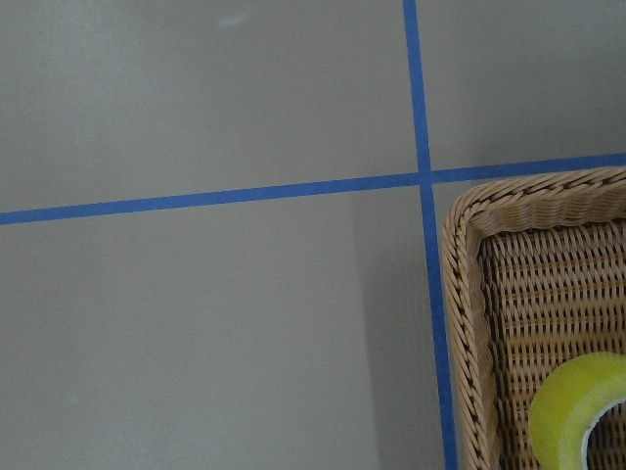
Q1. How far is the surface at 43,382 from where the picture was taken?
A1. The distance between the lens and the surface at 43,382 is 38.7 centimetres.

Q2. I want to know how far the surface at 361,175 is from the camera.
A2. The z-distance from the camera to the surface at 361,175 is 36.9 centimetres.

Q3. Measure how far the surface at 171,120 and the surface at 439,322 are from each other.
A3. The distance of the surface at 171,120 from the surface at 439,322 is about 27.6 centimetres.

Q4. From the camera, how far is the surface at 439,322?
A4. Looking through the camera, the surface at 439,322 is about 36.3 centimetres away.

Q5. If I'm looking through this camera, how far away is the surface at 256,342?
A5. The distance between the lens and the surface at 256,342 is 37.4 centimetres.

